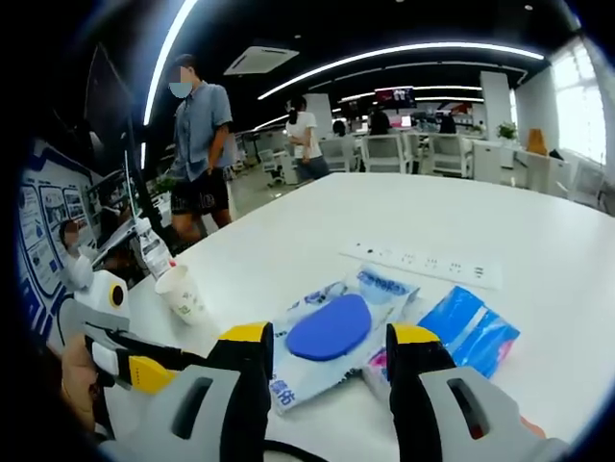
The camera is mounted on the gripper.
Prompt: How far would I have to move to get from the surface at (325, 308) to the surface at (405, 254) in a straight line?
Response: 0.180 m

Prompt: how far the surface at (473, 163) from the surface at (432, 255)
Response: 2.555 m

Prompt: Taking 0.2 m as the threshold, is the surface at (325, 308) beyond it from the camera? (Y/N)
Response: Y

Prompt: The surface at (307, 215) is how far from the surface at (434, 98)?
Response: 5.211 m

